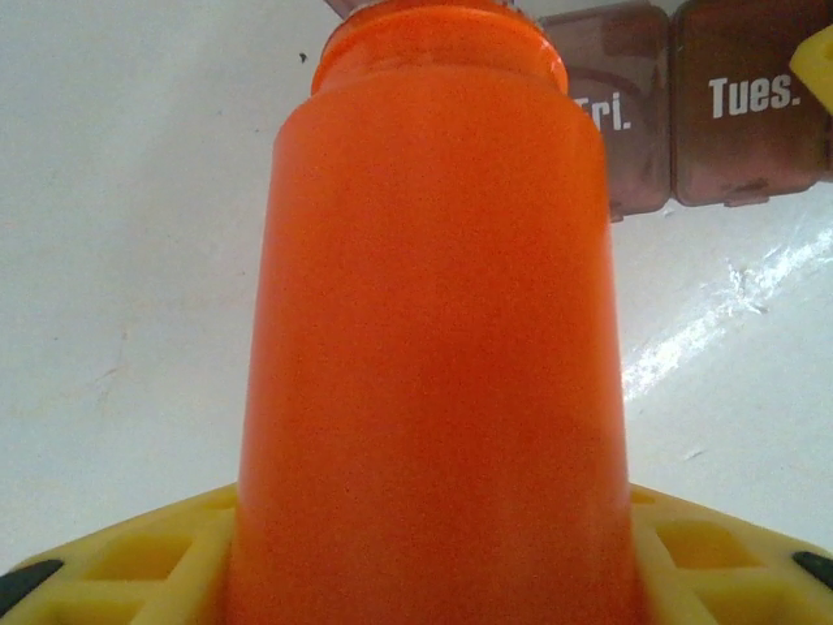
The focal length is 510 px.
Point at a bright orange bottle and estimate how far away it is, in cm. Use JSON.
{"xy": [435, 472], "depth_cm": 5.9}
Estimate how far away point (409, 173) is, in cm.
6.5
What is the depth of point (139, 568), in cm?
7.0
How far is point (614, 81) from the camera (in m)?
0.097
